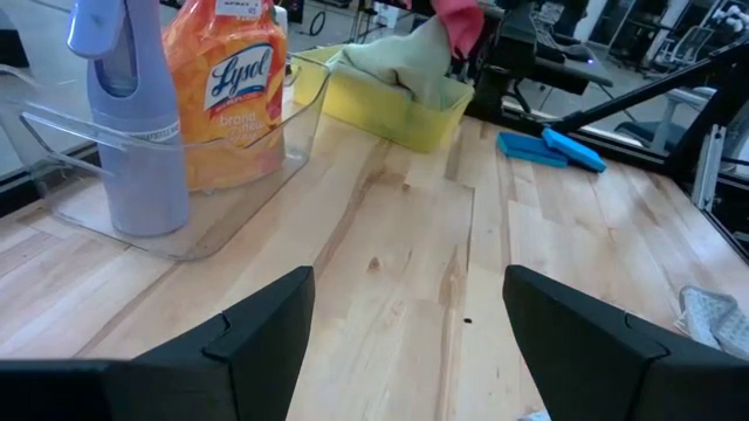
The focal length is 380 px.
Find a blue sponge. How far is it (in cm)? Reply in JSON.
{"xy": [581, 153], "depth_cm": 61.3}
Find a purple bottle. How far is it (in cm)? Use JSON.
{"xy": [115, 29], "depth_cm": 20.3}
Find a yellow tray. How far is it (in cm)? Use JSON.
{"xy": [372, 107], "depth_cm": 53.3}
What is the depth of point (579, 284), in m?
0.373
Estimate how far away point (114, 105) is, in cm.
23.6
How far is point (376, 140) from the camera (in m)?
0.537
